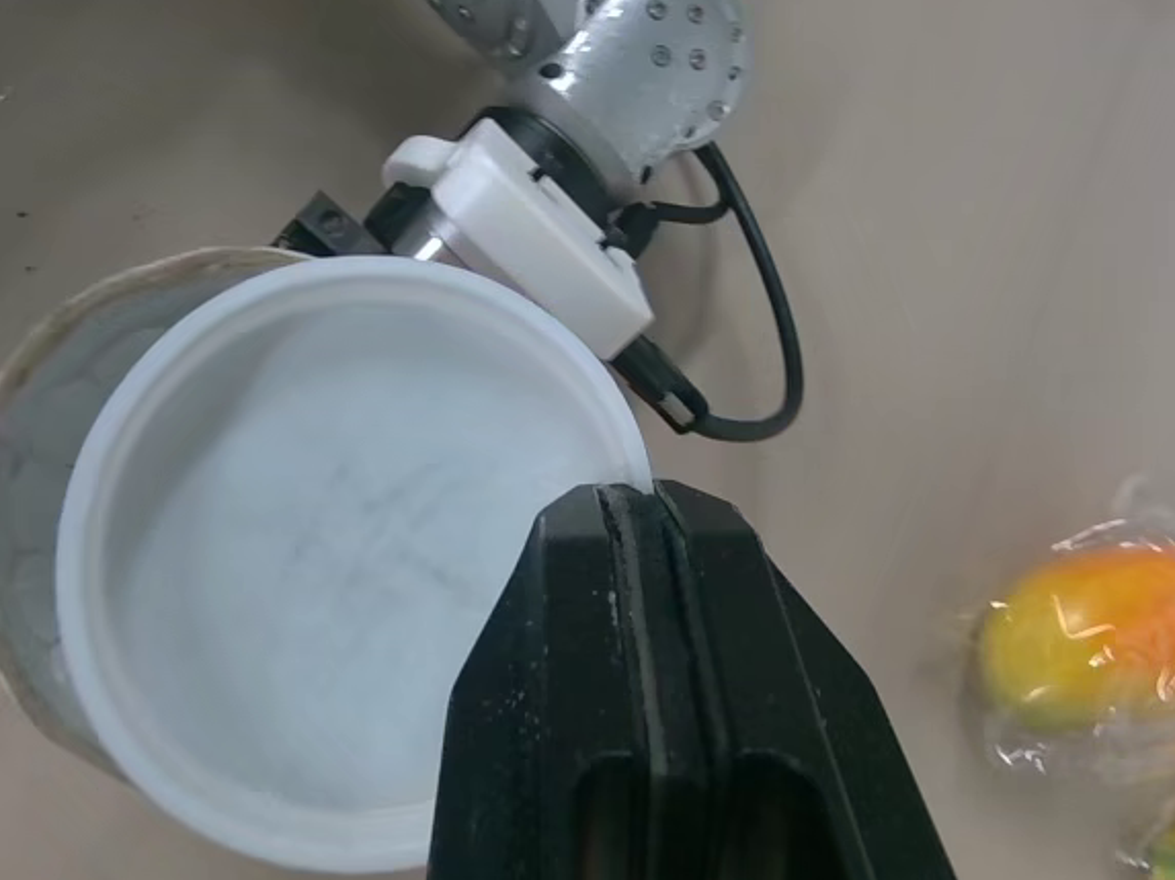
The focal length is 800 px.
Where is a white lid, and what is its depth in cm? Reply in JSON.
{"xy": [318, 472], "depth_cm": 10.3}
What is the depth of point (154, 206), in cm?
23.4
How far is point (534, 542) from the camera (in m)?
0.078
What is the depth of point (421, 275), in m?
0.097
